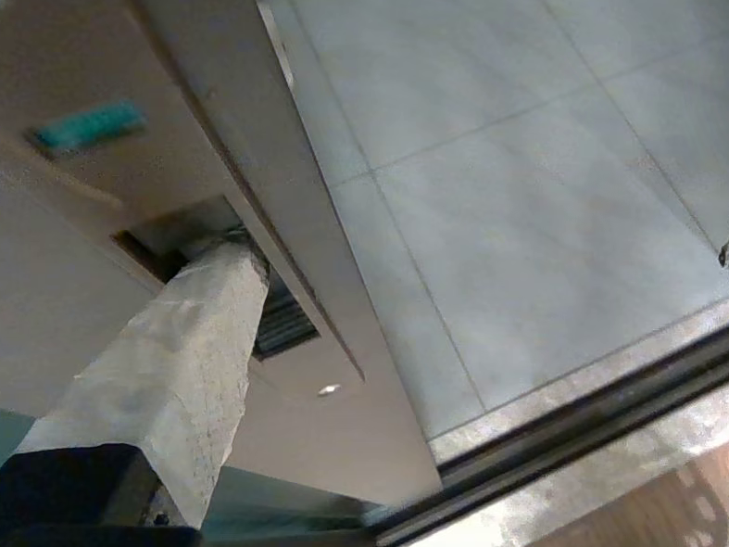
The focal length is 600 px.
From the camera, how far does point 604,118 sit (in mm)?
1297

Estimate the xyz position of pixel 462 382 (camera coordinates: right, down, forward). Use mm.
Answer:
(196, 215, 1178)

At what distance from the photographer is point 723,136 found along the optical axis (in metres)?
1.254

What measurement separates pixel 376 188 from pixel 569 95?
0.488 metres

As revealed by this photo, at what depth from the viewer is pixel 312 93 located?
1.409 m

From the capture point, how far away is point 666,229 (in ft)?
4.007

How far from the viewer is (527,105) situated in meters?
1.327

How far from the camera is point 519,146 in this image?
130.2 centimetres

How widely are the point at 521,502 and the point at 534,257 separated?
48.8 centimetres

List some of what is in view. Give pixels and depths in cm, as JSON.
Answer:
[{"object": "track", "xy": [594, 416], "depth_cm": 112.9}]

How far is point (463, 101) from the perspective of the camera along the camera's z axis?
1.350 metres

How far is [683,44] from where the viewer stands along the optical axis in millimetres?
1327

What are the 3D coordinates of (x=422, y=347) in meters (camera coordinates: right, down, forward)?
(0.119, 0.148, 1.207)

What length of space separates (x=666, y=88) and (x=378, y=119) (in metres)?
0.666

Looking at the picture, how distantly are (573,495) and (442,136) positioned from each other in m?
0.794
